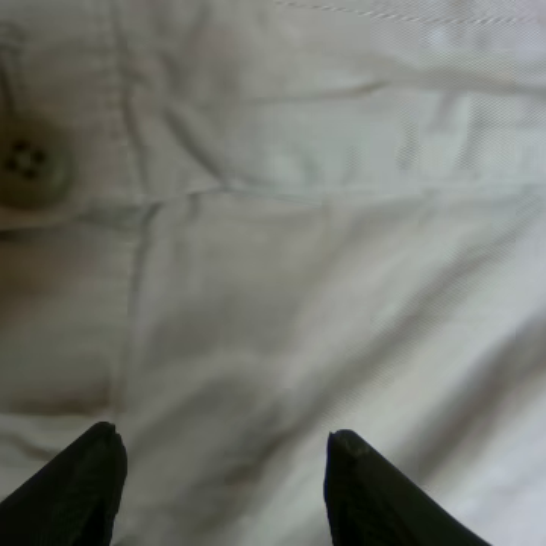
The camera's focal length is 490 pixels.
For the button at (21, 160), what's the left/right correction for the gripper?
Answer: 4.5 cm left
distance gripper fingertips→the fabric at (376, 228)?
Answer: 7.4 cm
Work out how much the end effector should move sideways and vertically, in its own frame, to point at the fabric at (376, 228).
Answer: 4.2 cm right, 2.4 cm up
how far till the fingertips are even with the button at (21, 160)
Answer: 4.0 cm
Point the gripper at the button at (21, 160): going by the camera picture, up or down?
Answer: up
